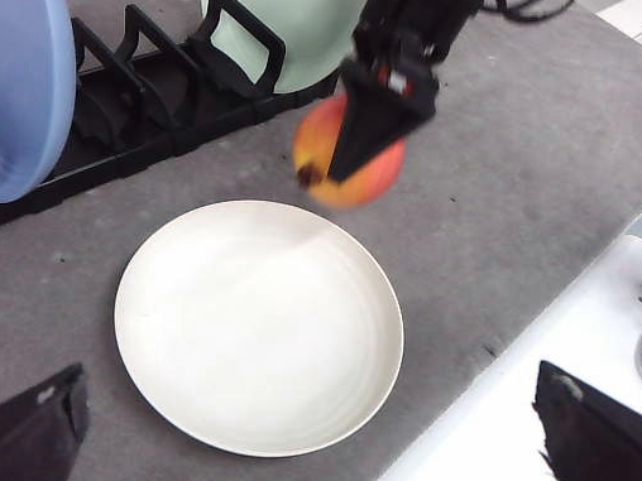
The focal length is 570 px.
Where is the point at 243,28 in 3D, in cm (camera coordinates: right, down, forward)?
(-7.6, -20.9, 56.6)

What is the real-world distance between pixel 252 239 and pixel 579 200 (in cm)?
35.6

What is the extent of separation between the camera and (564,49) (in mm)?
796

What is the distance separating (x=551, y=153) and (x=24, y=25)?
52.4 centimetres

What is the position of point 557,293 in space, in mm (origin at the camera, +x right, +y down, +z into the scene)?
(211, 47, 516)

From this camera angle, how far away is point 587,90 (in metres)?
0.74

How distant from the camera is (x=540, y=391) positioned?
0.381 feet

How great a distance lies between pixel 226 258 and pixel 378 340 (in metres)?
0.13

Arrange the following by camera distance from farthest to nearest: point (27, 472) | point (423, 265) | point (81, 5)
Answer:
point (81, 5) → point (423, 265) → point (27, 472)

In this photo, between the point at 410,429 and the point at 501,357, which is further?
the point at 501,357

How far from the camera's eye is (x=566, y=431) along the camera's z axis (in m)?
0.10

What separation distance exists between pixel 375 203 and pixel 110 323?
10.07 inches

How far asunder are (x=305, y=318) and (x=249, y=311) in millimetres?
43

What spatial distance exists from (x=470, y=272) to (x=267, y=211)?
0.617 feet

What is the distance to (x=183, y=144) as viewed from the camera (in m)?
0.51

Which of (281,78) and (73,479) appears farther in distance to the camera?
(281,78)

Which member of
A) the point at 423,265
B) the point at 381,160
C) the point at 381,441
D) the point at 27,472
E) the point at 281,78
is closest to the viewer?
the point at 27,472

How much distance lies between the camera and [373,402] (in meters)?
0.39

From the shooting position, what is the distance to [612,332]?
1.647 ft

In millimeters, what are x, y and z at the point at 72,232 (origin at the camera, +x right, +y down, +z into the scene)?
(-190, -6, 439)

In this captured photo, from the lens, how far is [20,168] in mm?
416

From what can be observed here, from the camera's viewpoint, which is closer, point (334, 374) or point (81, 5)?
point (334, 374)

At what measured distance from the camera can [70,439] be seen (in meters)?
0.11
